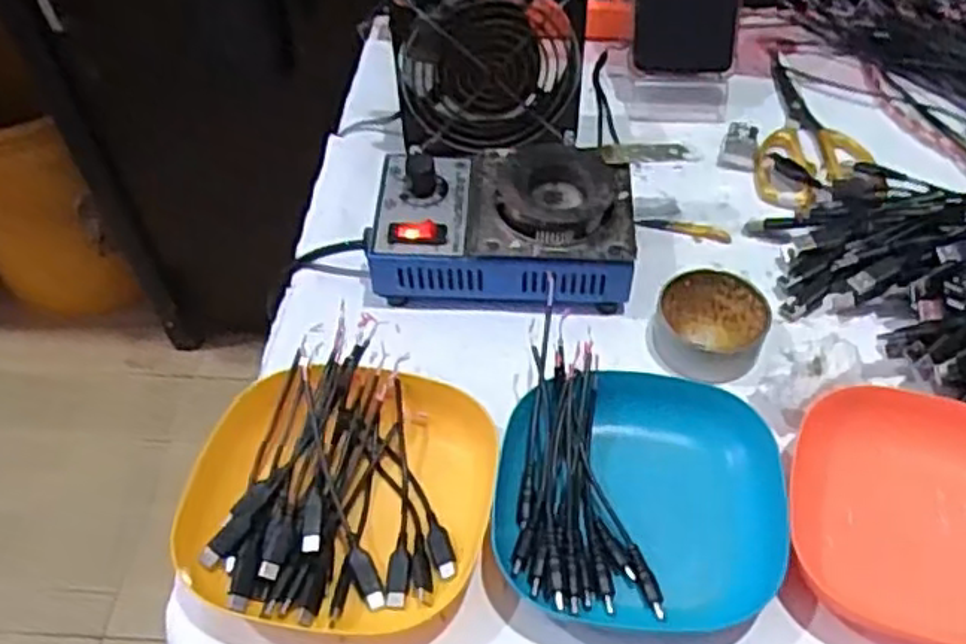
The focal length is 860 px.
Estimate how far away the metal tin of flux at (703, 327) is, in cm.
50.5
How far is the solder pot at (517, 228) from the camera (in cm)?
51.7
